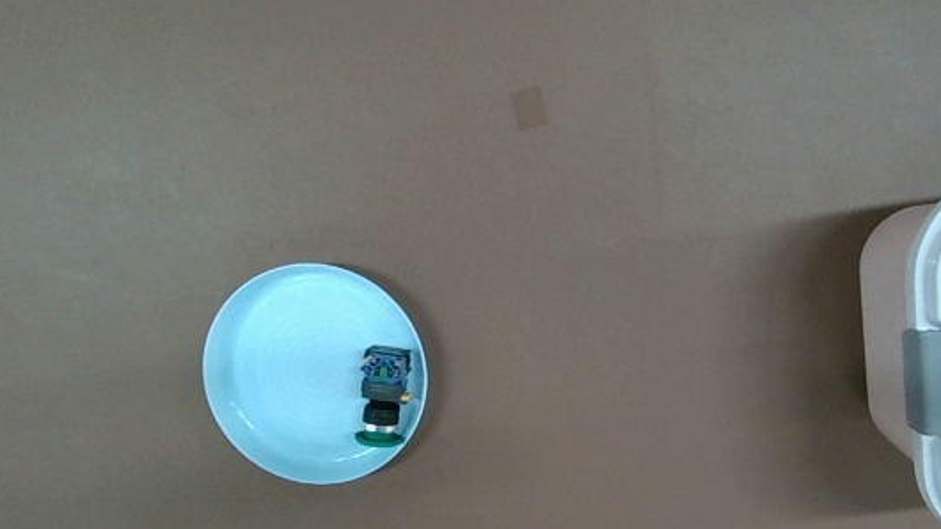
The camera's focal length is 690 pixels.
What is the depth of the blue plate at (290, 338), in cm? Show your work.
Real size ≈ 18.5 cm
Opposite edges: (233, 293), (395, 455)
Size in pixels = √((395 − 233)² + (455 − 293)²) = 229 px
Distance = focal length × real size / size in pixels = 690 × 18.5 / 229 = 55.7 cm
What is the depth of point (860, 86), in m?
0.527
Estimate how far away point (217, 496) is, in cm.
59.8
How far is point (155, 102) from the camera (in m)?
0.547
